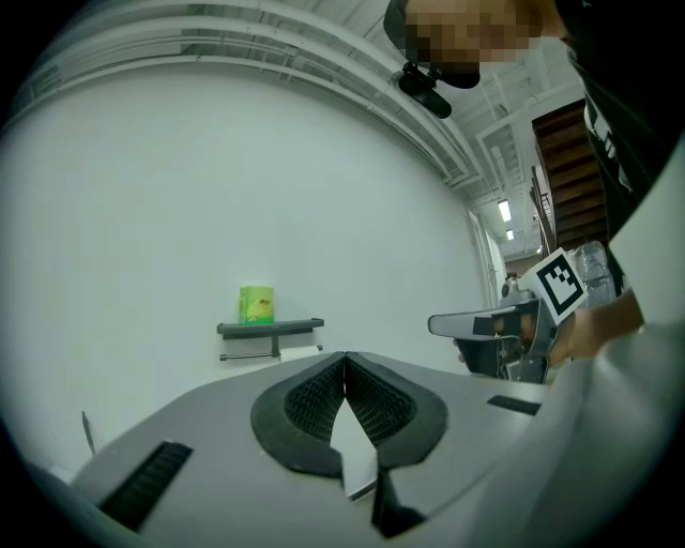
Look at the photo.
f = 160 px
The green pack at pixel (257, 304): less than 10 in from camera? nope
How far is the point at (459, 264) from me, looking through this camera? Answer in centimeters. 142.2 cm
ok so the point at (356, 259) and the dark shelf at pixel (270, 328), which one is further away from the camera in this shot the point at (356, 259)
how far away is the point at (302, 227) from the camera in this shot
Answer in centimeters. 58.3 cm
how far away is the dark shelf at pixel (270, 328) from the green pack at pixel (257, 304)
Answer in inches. 2.7 in
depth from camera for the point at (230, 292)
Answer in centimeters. 41.8 cm
